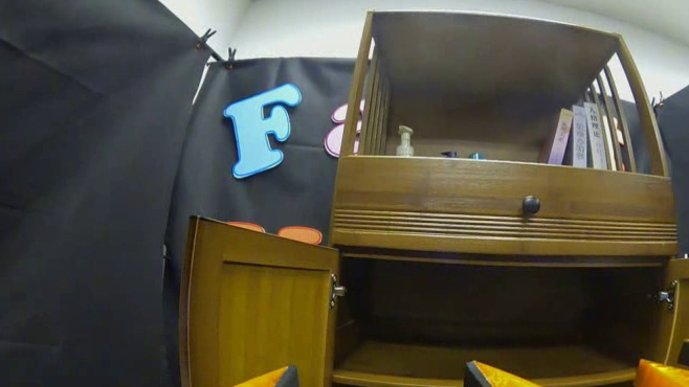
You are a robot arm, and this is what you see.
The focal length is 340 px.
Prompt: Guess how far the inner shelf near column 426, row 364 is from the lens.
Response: roughly 457mm

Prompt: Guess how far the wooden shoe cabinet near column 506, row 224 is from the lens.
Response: roughly 399mm

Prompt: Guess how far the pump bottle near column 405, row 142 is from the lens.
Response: roughly 787mm

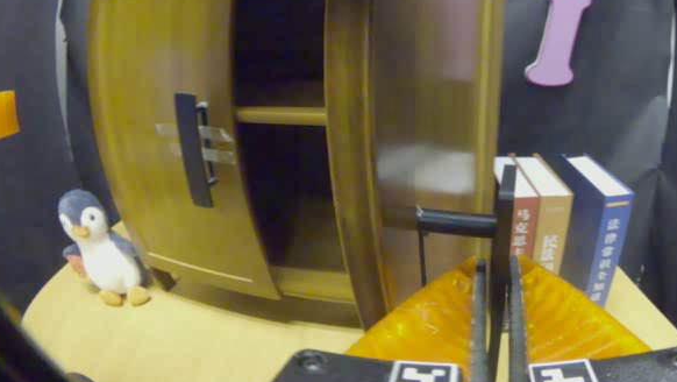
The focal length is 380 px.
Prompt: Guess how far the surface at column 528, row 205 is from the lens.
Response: roughly 394mm

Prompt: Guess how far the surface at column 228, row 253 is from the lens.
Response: roughly 519mm

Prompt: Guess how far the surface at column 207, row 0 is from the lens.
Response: roughly 343mm

